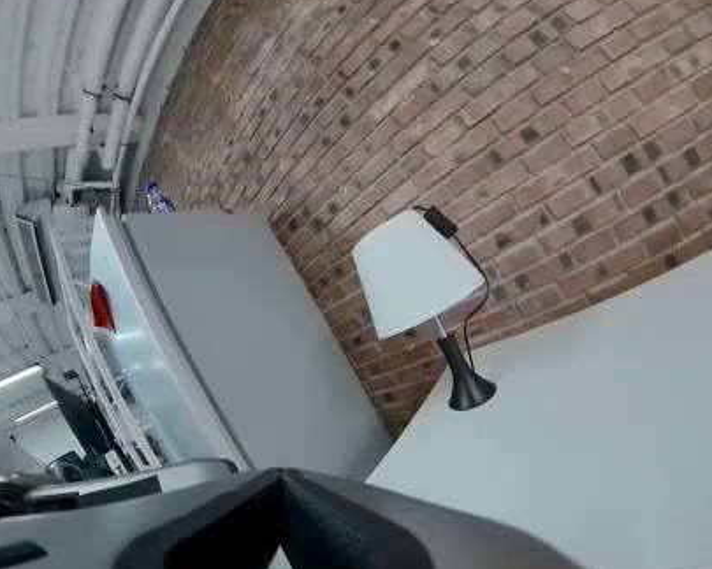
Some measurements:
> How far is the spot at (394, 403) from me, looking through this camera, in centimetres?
Roughly 91.9 centimetres.
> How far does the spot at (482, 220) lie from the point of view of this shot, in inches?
Roughly 27.9 inches.
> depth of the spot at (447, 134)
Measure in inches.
Roughly 27.6 inches.
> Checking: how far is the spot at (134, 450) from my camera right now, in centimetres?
Roughly 111.3 centimetres.
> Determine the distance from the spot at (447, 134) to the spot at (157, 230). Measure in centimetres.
Roughly 79.5 centimetres.
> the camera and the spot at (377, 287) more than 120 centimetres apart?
No.
